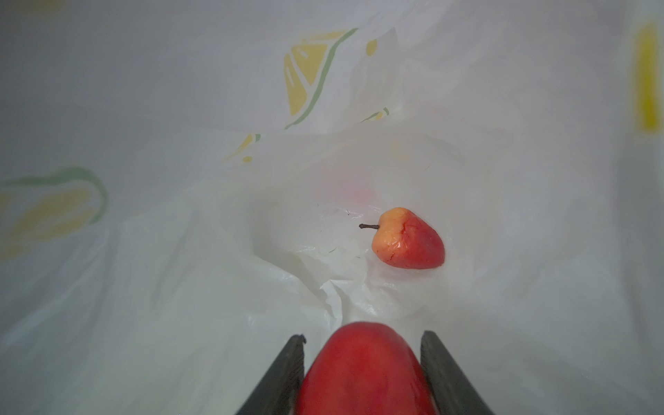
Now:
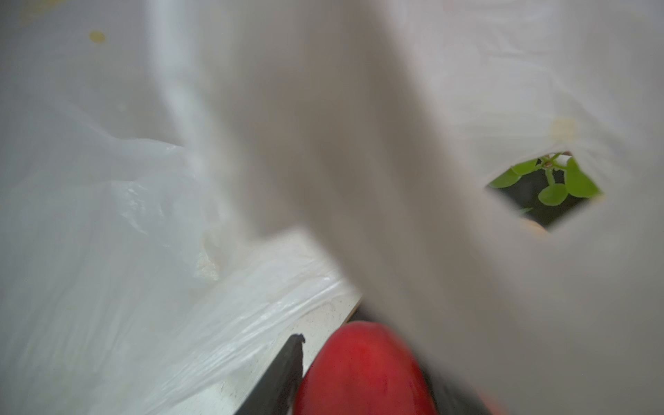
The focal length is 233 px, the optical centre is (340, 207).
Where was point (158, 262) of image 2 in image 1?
[242, 366]
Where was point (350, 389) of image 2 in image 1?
moved
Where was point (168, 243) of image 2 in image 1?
[256, 349]
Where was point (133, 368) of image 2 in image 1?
out of view
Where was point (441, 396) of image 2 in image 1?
on the gripper
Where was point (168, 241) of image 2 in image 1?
[256, 347]
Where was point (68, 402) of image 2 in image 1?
out of view
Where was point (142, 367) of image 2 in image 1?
out of view
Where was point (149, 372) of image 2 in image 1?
out of view
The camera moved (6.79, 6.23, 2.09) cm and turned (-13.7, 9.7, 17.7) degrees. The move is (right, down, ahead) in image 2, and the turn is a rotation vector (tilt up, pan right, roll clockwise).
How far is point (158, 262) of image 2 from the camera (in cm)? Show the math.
Match in image 1: (242, 366)
Lens distortion: small, but non-square pixels can throw off triangulation
Estimated depth ≈ 19.4 cm
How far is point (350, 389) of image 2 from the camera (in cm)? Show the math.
Match in image 1: it moved, so can't triangulate
Estimated depth ≈ 7.4 cm
